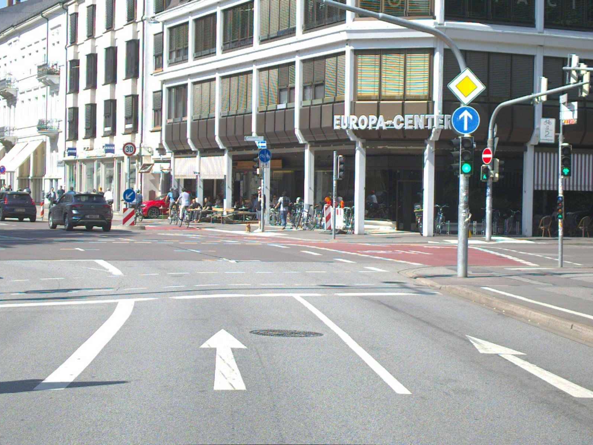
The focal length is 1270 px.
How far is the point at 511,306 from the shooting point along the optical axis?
19854mm

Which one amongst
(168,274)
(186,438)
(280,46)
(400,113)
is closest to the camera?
(186,438)

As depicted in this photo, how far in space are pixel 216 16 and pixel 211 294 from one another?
4582 centimetres

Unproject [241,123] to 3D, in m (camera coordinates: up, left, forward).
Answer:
(4.77, 2.70, 61.74)

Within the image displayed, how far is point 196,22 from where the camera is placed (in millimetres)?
67998

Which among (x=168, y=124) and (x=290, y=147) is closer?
(x=290, y=147)

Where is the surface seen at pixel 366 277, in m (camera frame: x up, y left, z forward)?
(-1.17, -1.51, 27.43)

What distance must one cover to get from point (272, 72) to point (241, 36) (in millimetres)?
4447

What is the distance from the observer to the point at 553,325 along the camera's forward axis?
17331 mm

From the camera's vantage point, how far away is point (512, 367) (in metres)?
12.6

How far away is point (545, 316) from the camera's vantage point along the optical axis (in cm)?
1781

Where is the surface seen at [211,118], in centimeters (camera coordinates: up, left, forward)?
(536, 441, 6574)

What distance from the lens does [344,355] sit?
1291 centimetres

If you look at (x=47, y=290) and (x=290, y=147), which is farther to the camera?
(x=290, y=147)

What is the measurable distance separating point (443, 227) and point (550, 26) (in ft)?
30.1

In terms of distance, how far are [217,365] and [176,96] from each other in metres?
59.3

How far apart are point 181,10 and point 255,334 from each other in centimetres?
5563

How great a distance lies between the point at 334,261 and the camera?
104 feet

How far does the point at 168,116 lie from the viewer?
240 ft

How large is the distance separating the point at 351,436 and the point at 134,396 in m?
2.20

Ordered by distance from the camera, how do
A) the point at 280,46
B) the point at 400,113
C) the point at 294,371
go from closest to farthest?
the point at 294,371 → the point at 400,113 → the point at 280,46

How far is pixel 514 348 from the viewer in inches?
563

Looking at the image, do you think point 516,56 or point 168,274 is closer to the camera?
point 168,274
